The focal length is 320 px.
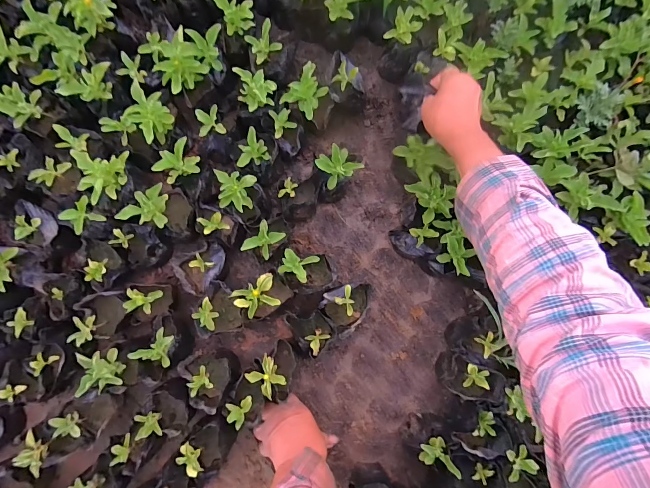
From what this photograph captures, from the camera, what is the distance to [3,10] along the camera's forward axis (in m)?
0.535

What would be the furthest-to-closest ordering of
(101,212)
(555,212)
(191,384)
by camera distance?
(101,212) > (191,384) > (555,212)

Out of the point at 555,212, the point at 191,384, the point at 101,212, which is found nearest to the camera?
the point at 555,212

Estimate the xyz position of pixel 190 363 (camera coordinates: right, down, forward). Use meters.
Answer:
(-0.198, 0.175, 0.476)

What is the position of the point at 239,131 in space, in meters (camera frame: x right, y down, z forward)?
(-0.135, -0.178, 0.515)

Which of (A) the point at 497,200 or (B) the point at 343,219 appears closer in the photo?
(A) the point at 497,200

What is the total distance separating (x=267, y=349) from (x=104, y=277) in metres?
0.268

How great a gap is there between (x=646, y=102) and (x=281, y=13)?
1.971 feet

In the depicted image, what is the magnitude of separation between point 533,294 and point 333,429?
37.7 centimetres

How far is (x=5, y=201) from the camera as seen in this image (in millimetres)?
501

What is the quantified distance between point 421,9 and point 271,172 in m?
0.355

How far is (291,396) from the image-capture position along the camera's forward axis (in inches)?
19.75

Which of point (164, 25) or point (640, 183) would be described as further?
point (164, 25)

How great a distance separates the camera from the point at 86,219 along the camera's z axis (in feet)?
1.568

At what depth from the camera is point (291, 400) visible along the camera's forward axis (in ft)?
1.629

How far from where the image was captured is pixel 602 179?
1.602 ft

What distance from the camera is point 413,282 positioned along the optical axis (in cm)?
54.6

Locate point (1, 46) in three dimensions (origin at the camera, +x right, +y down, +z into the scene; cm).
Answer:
(-48.8, -29.8, 49.0)

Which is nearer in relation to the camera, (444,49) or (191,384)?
(191,384)

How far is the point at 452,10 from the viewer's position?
1.661 feet

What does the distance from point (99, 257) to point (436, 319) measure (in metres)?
0.541

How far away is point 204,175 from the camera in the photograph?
50.2 cm

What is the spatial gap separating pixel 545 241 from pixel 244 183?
385mm
